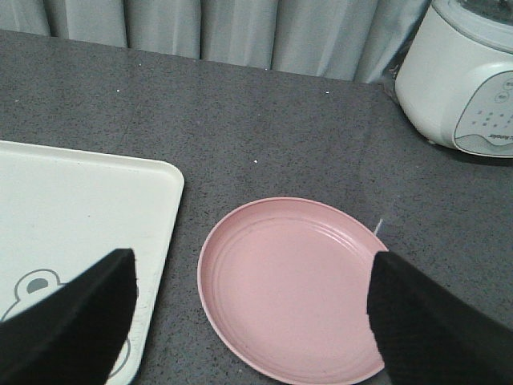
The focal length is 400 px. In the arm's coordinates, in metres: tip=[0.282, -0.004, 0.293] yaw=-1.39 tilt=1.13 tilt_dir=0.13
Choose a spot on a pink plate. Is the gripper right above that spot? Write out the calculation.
Pink plate: pixel (285, 264)
Going straight down, the gripper lands: below the image
Gap right in the image ≈ 0.065 m
Gap up in the image ≈ 0.154 m
Image right, in the arm's axes = (cos(yaw), sin(yaw)) = (cos(-1.39), sin(-1.39)) = (0.180, -0.984)
Image up, in the arm's axes = (-sin(yaw), cos(yaw)) = (0.984, 0.180)
Move = gap right × image right + gap up × image up = 0.065 × (0.180, -0.984) + 0.154 × (0.984, 0.180) = (0.163, -0.036) m
Goal = tip + move = (0.282, -0.004) + (0.163, -0.036) = (0.445, -0.040) m
Length of the move = √(0.163² + (-0.036)²) = 0.167 m
Lined up (within 0.02 m)? 0.167 ≥ 0.02, so no
